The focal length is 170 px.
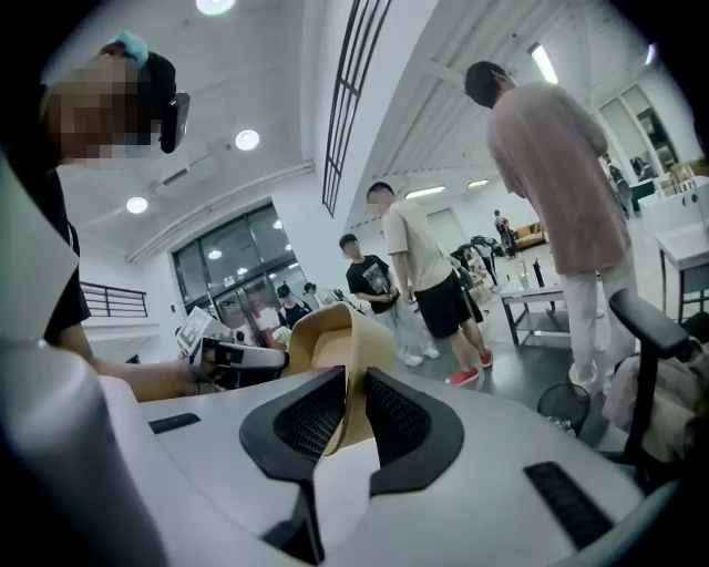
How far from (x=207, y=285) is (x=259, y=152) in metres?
3.732

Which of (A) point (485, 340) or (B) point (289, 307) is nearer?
(A) point (485, 340)

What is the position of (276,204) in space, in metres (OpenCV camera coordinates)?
(-2.237, -2.329, 4.055)

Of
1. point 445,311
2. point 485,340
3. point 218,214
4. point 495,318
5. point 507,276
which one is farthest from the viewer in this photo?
point 218,214

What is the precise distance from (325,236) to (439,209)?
385.7 centimetres

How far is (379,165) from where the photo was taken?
7.252ft

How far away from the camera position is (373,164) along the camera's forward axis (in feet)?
6.031

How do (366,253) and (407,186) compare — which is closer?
(407,186)

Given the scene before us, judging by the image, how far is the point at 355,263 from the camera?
69.88 inches

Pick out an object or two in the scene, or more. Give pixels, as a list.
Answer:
- waste bin (563, 404)
- black office chair (655, 333)

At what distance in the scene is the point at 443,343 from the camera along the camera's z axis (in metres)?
1.830

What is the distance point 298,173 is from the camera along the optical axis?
4.010 meters

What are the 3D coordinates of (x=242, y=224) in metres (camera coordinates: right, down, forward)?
(-3.316, -1.853, 4.065)

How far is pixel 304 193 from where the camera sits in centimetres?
420.3

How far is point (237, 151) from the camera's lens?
270.7cm

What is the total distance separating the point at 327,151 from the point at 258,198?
2552 mm

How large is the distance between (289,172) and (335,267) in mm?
2939

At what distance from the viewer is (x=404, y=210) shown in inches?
41.25
